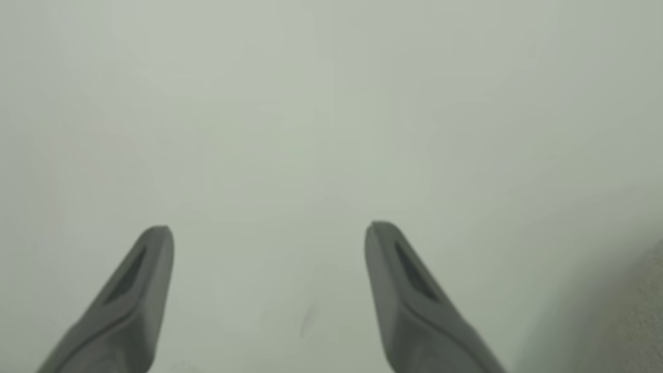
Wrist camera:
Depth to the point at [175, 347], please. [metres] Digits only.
0.576

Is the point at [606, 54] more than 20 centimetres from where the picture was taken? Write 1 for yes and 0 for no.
1

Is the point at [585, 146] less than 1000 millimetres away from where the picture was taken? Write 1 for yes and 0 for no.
1

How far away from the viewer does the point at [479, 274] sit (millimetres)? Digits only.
484

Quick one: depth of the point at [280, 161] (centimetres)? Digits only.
44.7

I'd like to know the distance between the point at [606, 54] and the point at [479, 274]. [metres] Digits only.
0.209

